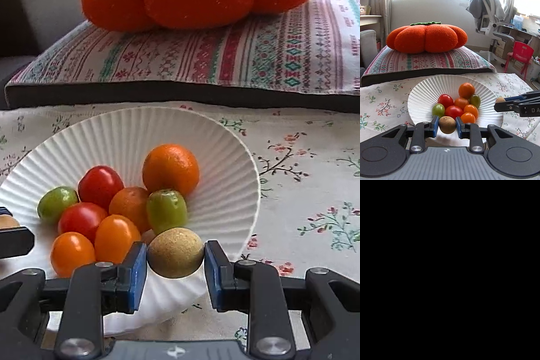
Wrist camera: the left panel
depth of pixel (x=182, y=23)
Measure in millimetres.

345 millimetres, roughly.

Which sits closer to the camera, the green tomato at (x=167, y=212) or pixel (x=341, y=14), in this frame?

The green tomato at (x=167, y=212).

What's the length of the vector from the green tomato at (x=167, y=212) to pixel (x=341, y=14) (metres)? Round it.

Somewhere around 0.37 metres.

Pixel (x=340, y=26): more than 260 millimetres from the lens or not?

yes

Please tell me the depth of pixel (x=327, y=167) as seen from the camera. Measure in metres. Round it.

That's 0.27 metres.

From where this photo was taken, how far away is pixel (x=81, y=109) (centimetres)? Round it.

Around 39 centimetres.

